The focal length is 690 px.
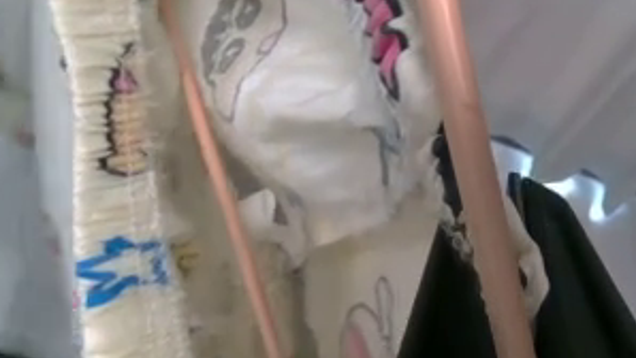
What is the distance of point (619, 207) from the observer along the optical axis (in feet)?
4.800

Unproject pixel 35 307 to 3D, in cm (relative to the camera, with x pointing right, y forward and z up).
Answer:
(-41.9, 111.4, -19.7)

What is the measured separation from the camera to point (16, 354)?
1069mm

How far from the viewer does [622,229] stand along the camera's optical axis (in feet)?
4.785

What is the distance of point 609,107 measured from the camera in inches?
50.47

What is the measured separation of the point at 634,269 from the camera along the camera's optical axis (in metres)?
1.416

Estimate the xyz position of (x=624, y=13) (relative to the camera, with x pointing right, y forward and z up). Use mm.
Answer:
(523, 1127, 287)

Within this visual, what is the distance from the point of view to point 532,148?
1453 mm

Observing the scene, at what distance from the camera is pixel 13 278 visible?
3.713 feet

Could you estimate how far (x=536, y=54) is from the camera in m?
1.263

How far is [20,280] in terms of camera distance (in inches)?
44.52
